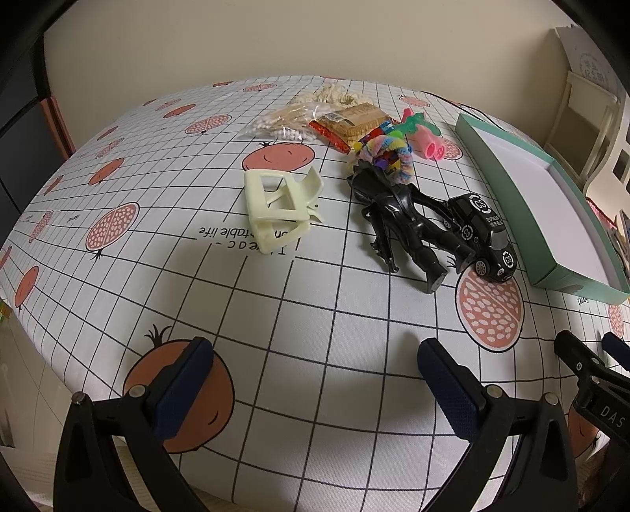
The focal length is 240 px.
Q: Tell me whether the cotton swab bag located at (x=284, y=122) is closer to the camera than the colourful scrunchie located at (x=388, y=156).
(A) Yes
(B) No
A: (B)
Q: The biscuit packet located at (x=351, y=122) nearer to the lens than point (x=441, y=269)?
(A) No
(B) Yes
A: (A)
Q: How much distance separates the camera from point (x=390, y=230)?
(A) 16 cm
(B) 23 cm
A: (A)
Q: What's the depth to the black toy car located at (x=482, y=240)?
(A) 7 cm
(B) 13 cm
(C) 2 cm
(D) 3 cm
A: (B)
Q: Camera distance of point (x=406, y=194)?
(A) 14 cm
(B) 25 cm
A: (A)
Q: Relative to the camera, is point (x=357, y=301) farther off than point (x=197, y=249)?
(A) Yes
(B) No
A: (B)
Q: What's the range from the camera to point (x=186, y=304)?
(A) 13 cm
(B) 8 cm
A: (A)
